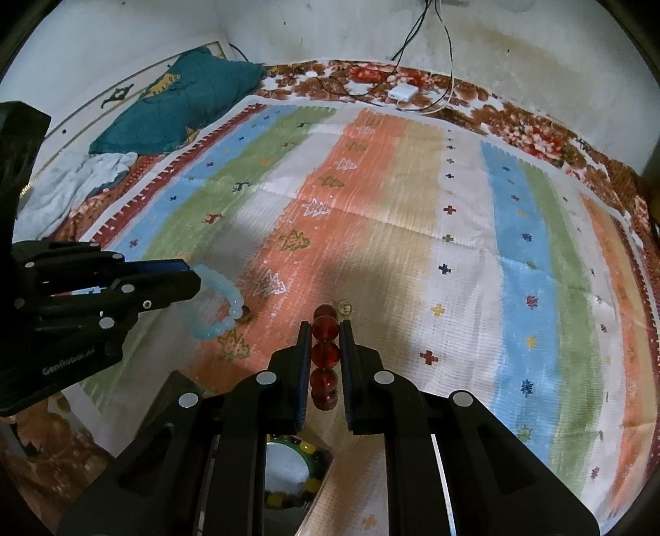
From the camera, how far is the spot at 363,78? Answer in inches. 28 inches
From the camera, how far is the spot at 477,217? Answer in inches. 14 inches
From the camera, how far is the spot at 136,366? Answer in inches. 9 inches
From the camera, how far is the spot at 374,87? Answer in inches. 27 inches
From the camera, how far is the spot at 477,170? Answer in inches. 17 inches
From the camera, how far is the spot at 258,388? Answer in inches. 3 inches
